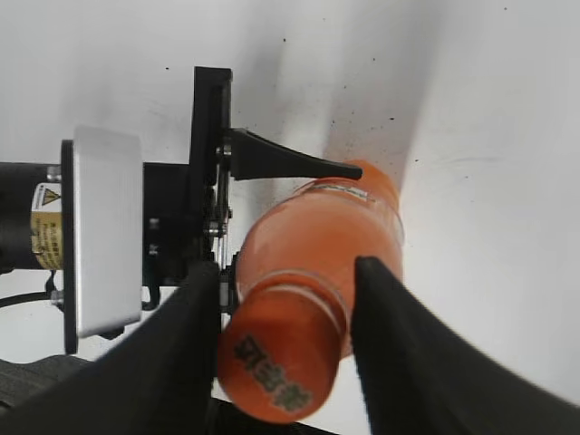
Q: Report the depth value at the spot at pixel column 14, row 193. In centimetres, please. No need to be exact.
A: approximately 22 centimetres
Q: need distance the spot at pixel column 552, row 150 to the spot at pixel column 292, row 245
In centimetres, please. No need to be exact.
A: approximately 24 centimetres
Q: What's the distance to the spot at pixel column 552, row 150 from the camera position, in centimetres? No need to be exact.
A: approximately 30 centimetres
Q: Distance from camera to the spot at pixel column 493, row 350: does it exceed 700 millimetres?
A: no
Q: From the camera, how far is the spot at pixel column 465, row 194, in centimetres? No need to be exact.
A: approximately 32 centimetres
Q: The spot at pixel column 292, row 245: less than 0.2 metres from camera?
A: yes
